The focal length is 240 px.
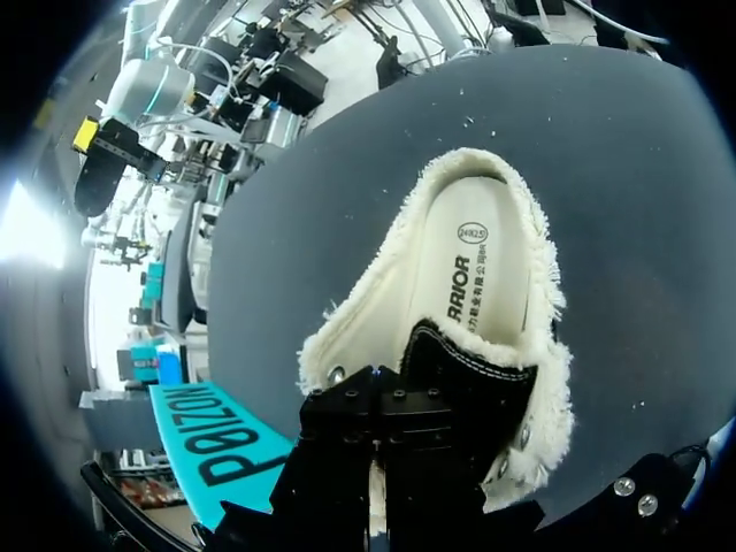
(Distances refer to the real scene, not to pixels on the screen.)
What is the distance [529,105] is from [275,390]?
0.390 metres

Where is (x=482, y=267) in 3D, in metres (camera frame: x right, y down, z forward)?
(0.054, -0.008, 0.113)

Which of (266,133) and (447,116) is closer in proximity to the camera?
(447,116)

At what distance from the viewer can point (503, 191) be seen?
4.17 inches

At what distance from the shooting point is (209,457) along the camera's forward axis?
15.9 cm

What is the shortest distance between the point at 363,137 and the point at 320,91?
2093 millimetres

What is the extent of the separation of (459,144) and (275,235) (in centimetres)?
23.7

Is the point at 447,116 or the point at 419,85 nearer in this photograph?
the point at 447,116

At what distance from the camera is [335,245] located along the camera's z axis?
221 millimetres

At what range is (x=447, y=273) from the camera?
124mm

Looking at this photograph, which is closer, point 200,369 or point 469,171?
point 469,171

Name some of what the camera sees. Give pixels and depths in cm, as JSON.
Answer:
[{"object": "black tongue", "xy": [466, 385], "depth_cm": 9.0}, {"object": "printed insole", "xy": [472, 265], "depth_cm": 11.7}]

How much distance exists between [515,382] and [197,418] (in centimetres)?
38.0

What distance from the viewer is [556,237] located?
0.381 feet

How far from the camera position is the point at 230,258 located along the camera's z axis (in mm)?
380

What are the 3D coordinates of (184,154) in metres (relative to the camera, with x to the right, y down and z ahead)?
(-2.930, -1.973, 2.478)

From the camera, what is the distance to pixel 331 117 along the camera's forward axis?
260mm

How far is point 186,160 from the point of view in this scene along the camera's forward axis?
252.9cm
